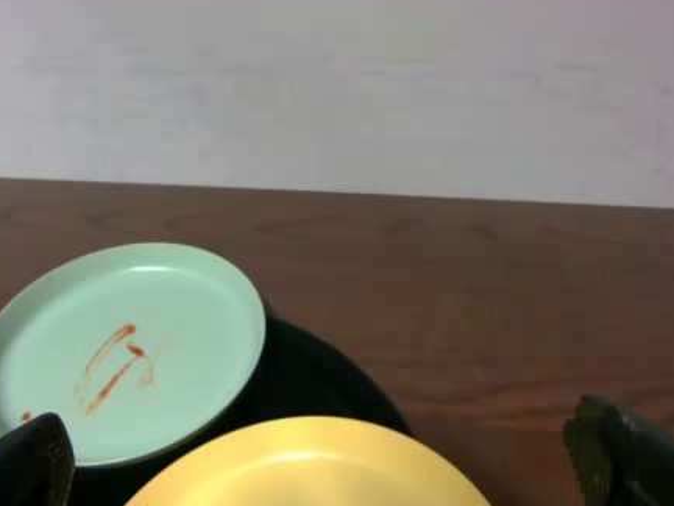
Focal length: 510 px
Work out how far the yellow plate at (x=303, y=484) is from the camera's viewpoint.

Roughly 9.9 inches.

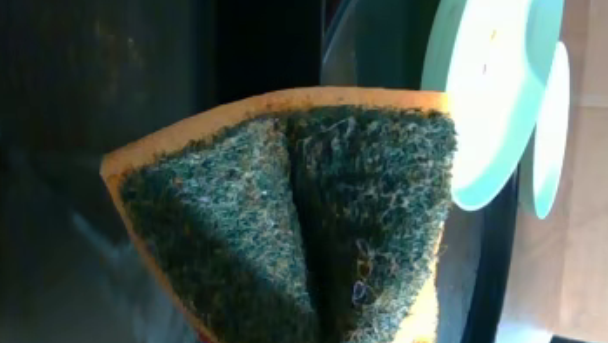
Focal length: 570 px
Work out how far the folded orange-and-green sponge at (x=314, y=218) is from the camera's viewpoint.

Roughly 3.3 inches.

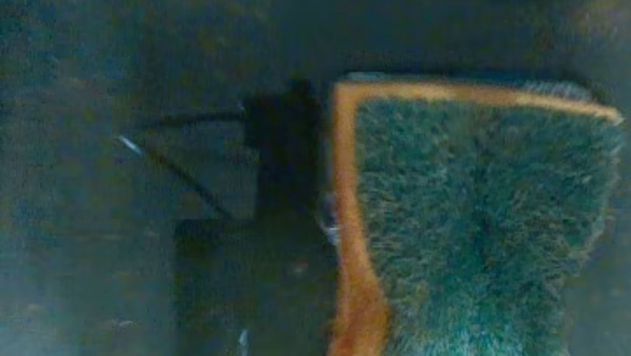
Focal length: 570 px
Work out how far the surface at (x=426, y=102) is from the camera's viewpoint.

Roughly 3.9 inches.

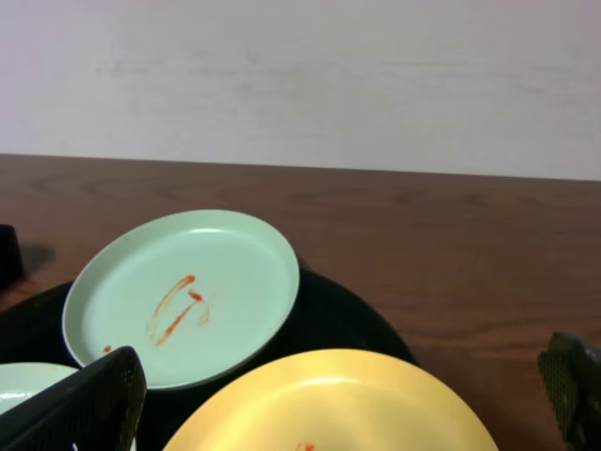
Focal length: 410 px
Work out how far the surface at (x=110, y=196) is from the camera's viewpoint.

Roughly 22.4 inches.

